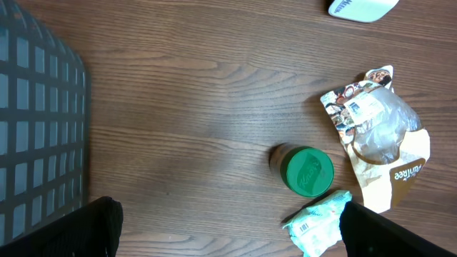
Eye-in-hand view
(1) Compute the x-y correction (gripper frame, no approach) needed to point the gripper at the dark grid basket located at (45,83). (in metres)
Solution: Left 0.178 m, up 0.015 m
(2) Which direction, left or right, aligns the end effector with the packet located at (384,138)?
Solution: Right
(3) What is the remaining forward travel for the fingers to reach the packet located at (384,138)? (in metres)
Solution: 0.245 m
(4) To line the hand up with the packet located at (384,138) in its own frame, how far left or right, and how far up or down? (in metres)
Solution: Right 0.241 m, down 0.098 m
